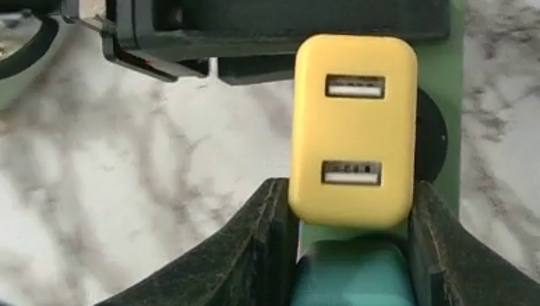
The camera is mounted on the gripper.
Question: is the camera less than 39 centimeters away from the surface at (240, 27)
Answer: yes

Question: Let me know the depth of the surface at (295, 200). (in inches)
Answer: 5 inches

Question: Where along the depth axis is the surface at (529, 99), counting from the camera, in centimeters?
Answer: 27 centimeters

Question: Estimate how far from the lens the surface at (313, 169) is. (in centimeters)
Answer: 12 centimeters

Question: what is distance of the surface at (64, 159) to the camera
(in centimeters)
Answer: 46 centimeters

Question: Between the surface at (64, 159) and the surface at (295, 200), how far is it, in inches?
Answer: 15 inches

